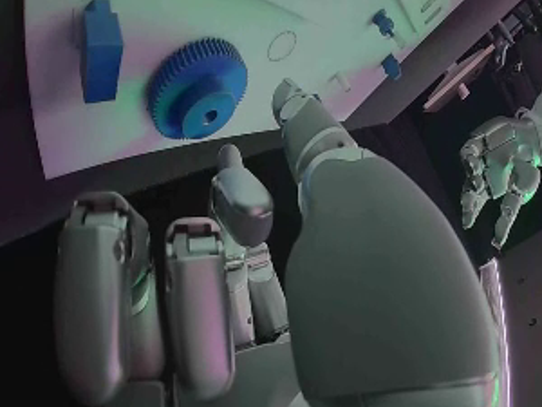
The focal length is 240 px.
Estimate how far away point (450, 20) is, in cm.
29.4
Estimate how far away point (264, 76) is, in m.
0.173
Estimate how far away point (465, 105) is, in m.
2.048
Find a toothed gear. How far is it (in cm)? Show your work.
Location: (196, 89)
Edge pixels: (196, 42), (196, 138)
Size in pixels = 138 − 42 = 96 px
Real size ≈ 4.6 cm
Depth = focal length × real size / size in pixels = 240 × 4.6 / 96 = 11.5 cm
